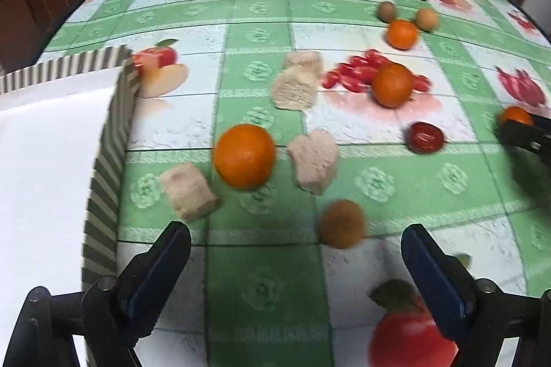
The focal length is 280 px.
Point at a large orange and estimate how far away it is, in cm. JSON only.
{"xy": [244, 155], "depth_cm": 13.3}
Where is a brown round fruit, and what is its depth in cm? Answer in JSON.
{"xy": [340, 229], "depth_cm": 14.1}
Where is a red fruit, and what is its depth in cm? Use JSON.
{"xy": [408, 354], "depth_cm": 10.6}
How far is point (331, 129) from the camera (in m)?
0.180
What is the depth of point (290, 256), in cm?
13.4
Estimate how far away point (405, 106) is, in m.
0.197
